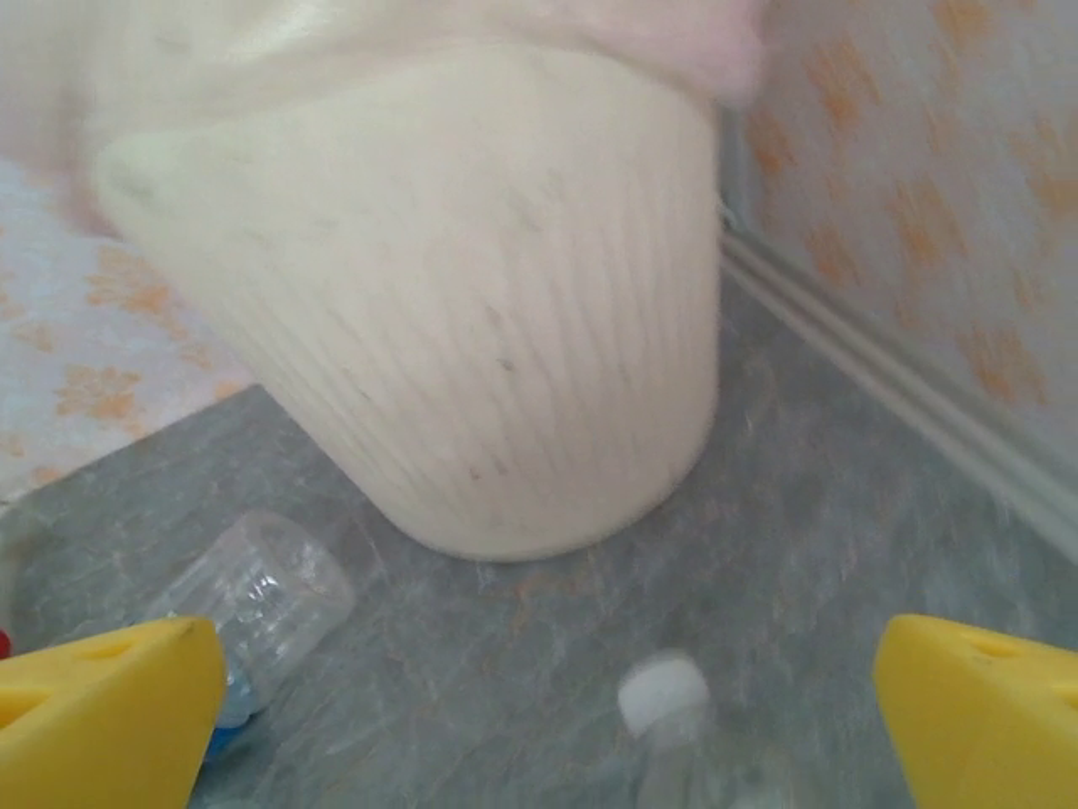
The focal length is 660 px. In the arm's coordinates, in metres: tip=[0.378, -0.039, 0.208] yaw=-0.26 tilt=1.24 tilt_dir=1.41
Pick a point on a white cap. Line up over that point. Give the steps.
White cap: pixel (661, 695)
Spot straight below the gripper: below the picture
Error right in the picture ≈ -0.006 m
Error up in the picture ≈ 0.062 m
Picture right, in the arm's axes = (cos(yaw), sin(yaw)) = (cos(-0.26), sin(-0.26)) = (0.966, -0.257)
Picture up, in the arm's axes = (-sin(yaw), cos(yaw)) = (0.257, 0.966)
Move = error right × picture right + error up × picture up = -0.006 × (0.966, -0.257) + 0.062 × (0.257, 0.966) = (0.010, 0.061) m
Target = tip + move = (0.378, -0.039) + (0.010, 0.061) = (0.388, 0.022) m
Length of the move = √(0.010² + 0.061²) = 0.062 m
Lined up before moving (within 0.02 m)? 0.062 ≥ 0.02, so no
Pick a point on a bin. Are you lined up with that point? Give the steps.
Bin: pixel (507, 337)
Spot straight below the gripper: below the picture
Error right in the picture ≈ -0.026 m
Error up in the picture ≈ 0.125 m
Picture right, in the arm's axes = (cos(yaw), sin(yaw)) = (cos(-0.26), sin(-0.26)) = (0.966, -0.257)
Picture up, in the arm's axes = (-sin(yaw), cos(yaw)) = (0.257, 0.966)
Move = error right × picture right + error up × picture up = -0.026 × (0.966, -0.257) + 0.125 × (0.257, 0.966) = (0.007, 0.127) m
Target = tip + move = (0.378, -0.039) + (0.007, 0.127) = (0.385, 0.088) m
Length of the move = √(0.007² + 0.127²) = 0.127 m
Lined up (within 0.02 m)? 0.127 ≥ 0.02, so no
